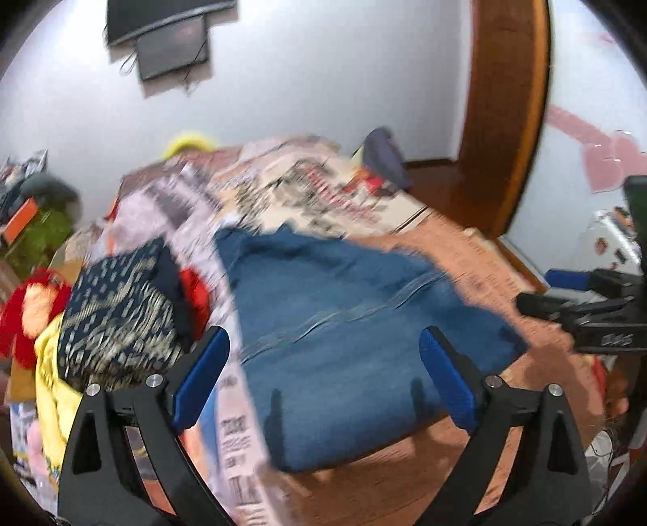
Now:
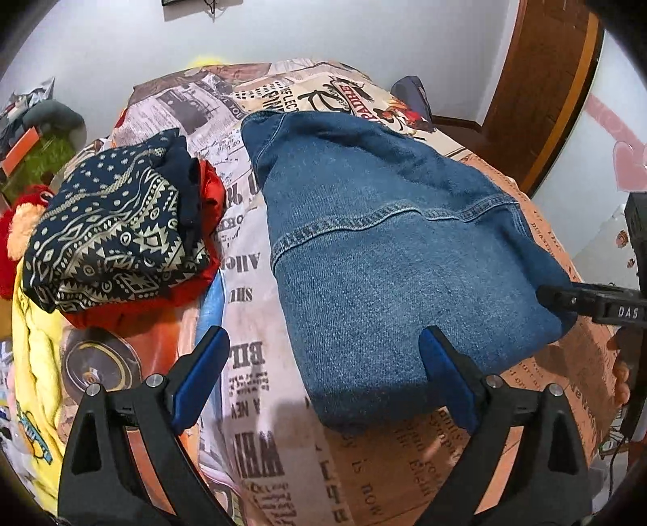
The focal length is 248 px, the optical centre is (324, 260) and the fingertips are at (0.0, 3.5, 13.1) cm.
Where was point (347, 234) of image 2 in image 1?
[286, 343]
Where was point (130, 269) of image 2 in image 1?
[144, 370]
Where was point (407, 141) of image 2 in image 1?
[340, 247]
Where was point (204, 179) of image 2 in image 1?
[190, 288]
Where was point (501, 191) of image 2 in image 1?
[429, 268]
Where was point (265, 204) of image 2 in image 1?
[236, 312]
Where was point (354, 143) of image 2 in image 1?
[297, 255]
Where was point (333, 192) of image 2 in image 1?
[278, 309]
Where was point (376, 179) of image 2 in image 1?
[313, 289]
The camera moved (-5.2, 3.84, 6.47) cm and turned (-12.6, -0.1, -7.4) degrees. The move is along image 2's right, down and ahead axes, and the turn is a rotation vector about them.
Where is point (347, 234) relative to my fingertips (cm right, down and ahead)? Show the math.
Same point in image 1: (286, 343)
Lens distortion: small
With the camera's turn undone = (286, 343) rotated by (12.6, 0.1, 7.4) degrees = (282, 281)
Disparity in x = 282 - 347 = -65 px
Pixels from centre = 282 - 324 = -42 px
Depth = (focal length * move right - pixels from centre * move ahead) / disparity = (248 * (-5.2) - (-42) * 6.47) / (-65) = (-1289.6 - (-271.74)) / (-65) = -1017.86 / (-65) = 15.7 cm
Right of the camera = (x - centre x) * depth / focal length = (347 - 324) * 15.7 / 248 = 1.5 cm
Down from the camera = (y - centre y) * depth / focal length = (234 - 260) * 15.7 / 248 = -1.6 cm
From the fingertips = (right, down, depth) - fingertips = (1.5, -1.6, 15.7) - (0.0, 3.5, 13.1) = (1.5, -5.1, 2.6) cm
Is that point where the fingertips would close? no
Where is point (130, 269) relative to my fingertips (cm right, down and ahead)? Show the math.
Same point in image 1: (144, 370)
Lens distortion: too large to triangulate
Estimated depth ~ 15.2 cm
Right of the camera ~ -15.3 cm
Down from the camera ~ 0.7 cm
From the fingertips = (right, down, depth) - fingertips = (-15.3, 0.7, 15.2) - (0.0, 3.5, 13.1) = (-15.3, -2.8, 2.1) cm
Is that point where the fingertips would close? no
